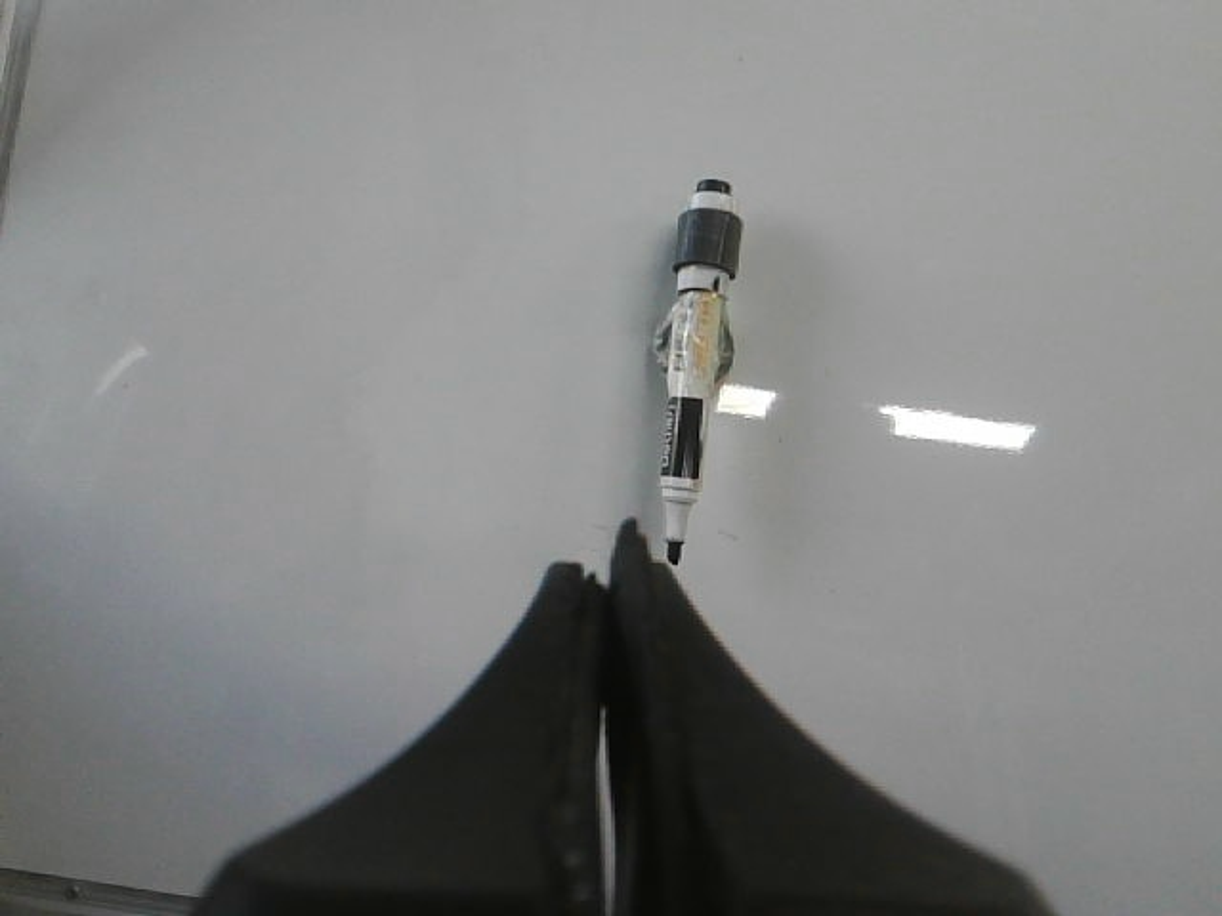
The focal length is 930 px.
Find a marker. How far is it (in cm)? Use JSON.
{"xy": [711, 228], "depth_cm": 34.0}
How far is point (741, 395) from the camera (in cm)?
36.1
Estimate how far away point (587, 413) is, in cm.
36.4
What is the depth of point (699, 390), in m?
0.338
